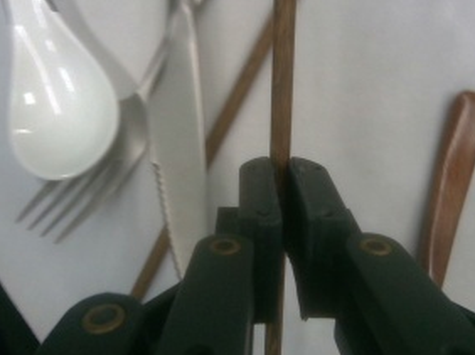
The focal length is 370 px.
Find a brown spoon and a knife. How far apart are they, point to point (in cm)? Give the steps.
Brown spoon: pixel (467, 125), depth ≈ 15.1 cm
Knife: pixel (177, 133), depth ≈ 13.9 cm
Difference across the image ≈ 11.8 cm
Depth difference = 15.1 - 13.9 = 1.2 cm
Straight-line distance = sqrt(difference across the image^2 + depth difference^2) = sqrt(11.8^2 + 1.2^2) = 11.9 cm
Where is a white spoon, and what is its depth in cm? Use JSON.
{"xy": [63, 96], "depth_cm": 14.1}
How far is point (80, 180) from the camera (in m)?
0.144
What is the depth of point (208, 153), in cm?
15.3
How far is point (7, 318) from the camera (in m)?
0.155
